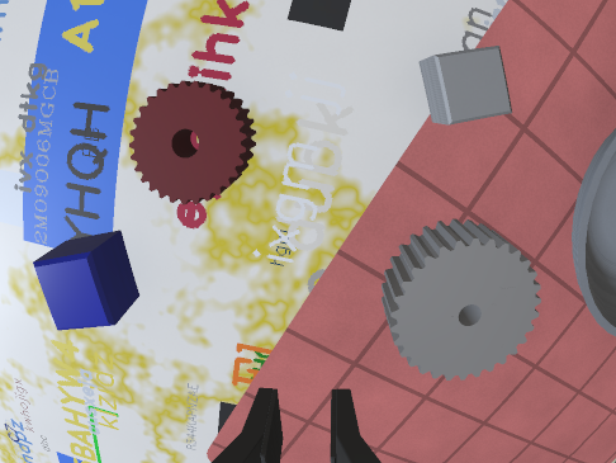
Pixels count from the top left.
Relative to the camera, the gear located at (453, 288) sits at a depth of 12.2 cm.
The cube located at (465, 85) appears at a camera distance of 10.7 cm.
A string stretched from the block located at (88, 280) to the gear located at (453, 288) would measure 11.4 cm.
The spot at pixel (252, 64) sits 12.6 cm from the camera.
The depth of the spot at pixel (71, 5) is 12.0 cm.
In this image, the depth of the block located at (88, 280) is roughly 12.1 cm.
The z-distance from the camera to the spot at pixel (384, 259) is 14.4 cm.
From the lens, the spot at pixel (51, 368) is about 16.3 cm away.
